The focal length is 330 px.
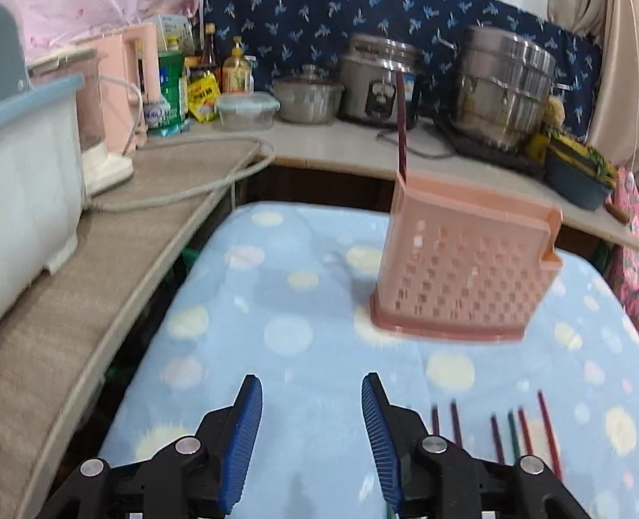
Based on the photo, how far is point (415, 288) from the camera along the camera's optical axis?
0.29 m

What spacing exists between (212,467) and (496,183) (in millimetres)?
754

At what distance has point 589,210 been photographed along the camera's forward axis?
682 millimetres

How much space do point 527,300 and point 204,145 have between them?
1.793 feet

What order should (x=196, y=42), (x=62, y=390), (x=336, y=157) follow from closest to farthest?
(x=62, y=390)
(x=336, y=157)
(x=196, y=42)

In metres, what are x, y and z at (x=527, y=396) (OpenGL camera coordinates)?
(0.207, -0.128, -0.260)

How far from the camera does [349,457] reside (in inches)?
8.43

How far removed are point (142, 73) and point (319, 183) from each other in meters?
0.44

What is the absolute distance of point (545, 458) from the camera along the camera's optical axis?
20.5cm

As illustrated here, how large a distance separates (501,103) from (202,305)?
78.9 centimetres

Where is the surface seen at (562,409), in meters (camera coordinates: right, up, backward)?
(0.251, -0.144, -0.245)

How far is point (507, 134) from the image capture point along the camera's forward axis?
71.6 centimetres

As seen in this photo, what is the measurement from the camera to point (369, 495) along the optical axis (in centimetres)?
18.9

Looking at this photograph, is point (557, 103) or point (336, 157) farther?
point (557, 103)

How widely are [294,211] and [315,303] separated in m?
0.20

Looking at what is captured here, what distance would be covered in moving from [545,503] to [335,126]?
0.87 m

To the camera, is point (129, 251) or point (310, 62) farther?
point (310, 62)

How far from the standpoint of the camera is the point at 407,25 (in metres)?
0.86

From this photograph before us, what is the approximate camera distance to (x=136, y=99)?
48.2 centimetres

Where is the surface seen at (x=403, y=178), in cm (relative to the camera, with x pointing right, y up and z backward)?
(7.2, 7.0, -27.3)

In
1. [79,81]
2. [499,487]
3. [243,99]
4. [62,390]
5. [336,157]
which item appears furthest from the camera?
[243,99]

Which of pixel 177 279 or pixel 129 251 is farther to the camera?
pixel 177 279

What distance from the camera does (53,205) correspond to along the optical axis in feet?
0.70
